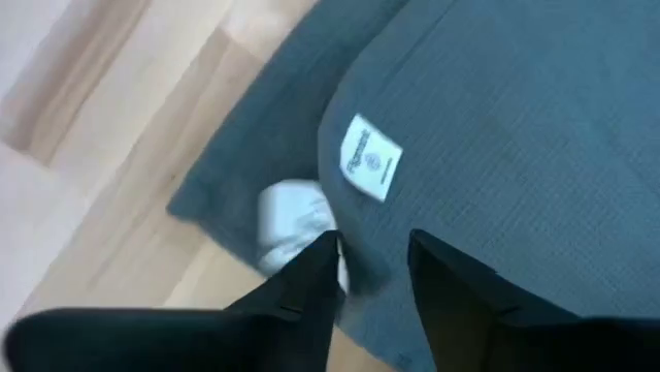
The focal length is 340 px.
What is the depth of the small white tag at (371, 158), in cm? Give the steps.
True size ~ 2.7 cm
Edge pixels: (343, 142), (394, 172)
Size in the image = sqrt((394 - 343)**2 + (172 - 142)**2) = 59 px
Distance = focal length * true size / size in the image = 340 * 2.7 / 59 = 15.6 cm
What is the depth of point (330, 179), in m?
0.142
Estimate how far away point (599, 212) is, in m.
0.180
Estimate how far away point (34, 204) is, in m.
0.127
